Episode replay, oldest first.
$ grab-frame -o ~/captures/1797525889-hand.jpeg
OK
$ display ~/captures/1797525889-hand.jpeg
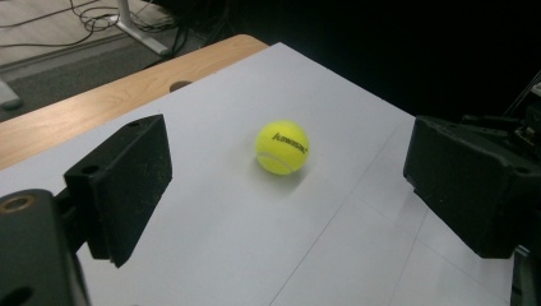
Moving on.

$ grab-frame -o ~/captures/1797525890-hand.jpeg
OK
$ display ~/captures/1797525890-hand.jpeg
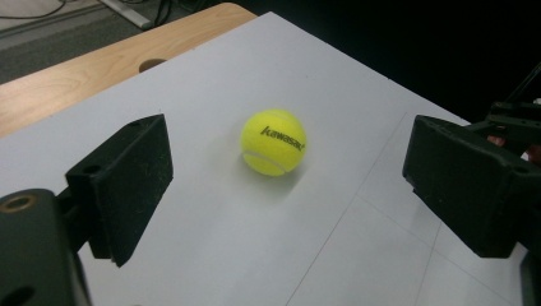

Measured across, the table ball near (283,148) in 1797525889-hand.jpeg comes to 6.4cm.
